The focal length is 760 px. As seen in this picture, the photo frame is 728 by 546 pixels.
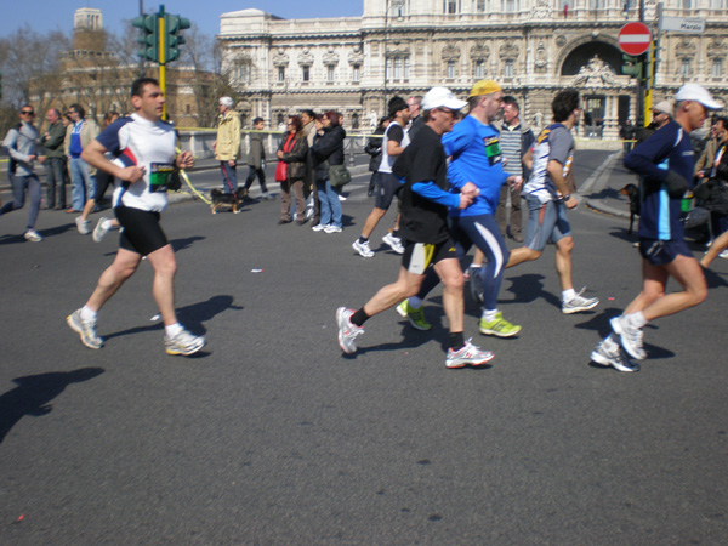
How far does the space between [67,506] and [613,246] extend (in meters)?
8.88

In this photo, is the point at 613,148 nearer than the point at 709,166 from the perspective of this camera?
No

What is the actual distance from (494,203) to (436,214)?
84 cm

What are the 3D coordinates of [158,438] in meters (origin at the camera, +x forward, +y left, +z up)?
(3.90, 1.05, -0.84)

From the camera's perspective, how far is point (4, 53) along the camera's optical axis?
225ft

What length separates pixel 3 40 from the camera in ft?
239

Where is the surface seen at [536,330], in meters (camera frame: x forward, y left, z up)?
(6.10, -1.38, -0.46)

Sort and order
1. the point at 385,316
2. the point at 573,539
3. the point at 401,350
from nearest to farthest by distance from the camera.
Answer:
the point at 573,539 < the point at 401,350 < the point at 385,316

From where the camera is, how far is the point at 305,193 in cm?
1304

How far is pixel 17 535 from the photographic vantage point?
2959 millimetres

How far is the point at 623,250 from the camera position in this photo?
10281 mm

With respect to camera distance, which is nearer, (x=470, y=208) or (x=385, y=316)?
(x=470, y=208)

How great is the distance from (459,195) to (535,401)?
4.48 ft

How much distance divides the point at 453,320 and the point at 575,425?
1235 mm

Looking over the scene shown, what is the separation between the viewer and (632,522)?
3.03m

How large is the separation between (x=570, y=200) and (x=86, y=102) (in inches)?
2855

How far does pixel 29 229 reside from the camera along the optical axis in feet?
35.8

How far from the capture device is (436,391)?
15.2ft

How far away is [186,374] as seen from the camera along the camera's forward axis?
497 centimetres

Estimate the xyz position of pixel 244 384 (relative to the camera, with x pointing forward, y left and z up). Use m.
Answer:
(4.76, 0.74, -0.69)

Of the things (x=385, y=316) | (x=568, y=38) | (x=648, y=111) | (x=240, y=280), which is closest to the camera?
(x=385, y=316)

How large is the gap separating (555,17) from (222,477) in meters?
82.6
